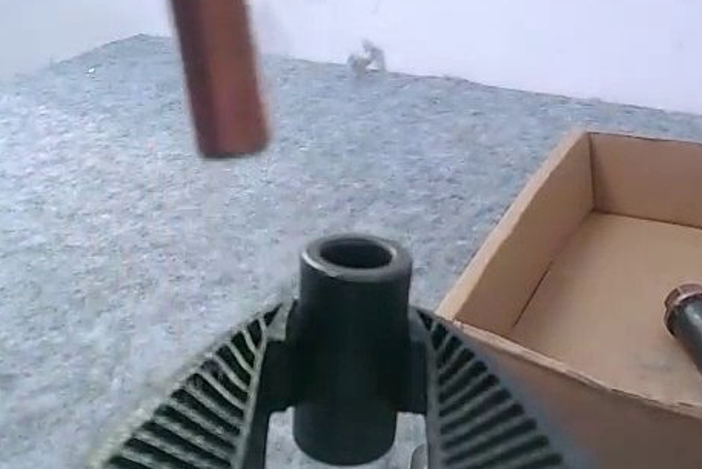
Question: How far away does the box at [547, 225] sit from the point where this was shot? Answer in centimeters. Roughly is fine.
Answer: Estimated at 28 cm.

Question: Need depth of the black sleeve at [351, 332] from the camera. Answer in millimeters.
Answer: Around 111 mm.

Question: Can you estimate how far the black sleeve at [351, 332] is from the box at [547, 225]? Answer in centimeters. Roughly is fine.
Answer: About 18 cm, straight-line.

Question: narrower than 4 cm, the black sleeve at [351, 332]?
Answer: Yes

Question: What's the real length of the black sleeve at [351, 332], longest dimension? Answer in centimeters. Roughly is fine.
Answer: 4 cm end to end.

